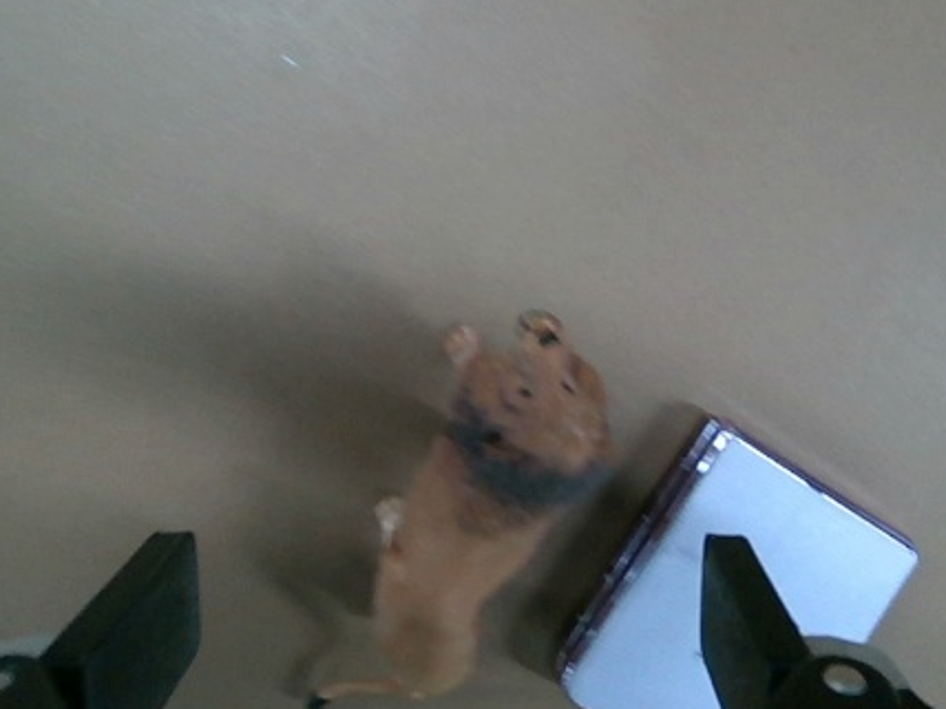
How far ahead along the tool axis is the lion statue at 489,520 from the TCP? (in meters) 0.012 meters.
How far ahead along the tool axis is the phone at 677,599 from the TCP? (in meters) 0.061 meters.
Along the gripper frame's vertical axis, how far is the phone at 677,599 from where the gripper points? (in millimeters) The TCP, moving up or down in gripper coordinates to center on the phone at 677,599, needs to go 42 millimeters down.
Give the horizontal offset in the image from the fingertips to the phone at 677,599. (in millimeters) Roughly 56 millimeters to the right for the phone at 677,599.
